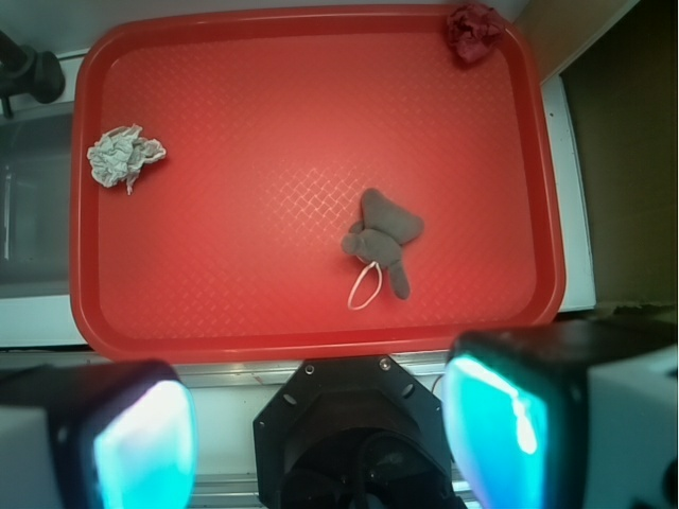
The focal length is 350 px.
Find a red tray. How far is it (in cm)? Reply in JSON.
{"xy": [309, 319], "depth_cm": 29.5}
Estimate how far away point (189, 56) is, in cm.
31.2
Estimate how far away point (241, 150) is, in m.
0.307
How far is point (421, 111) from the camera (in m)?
0.313
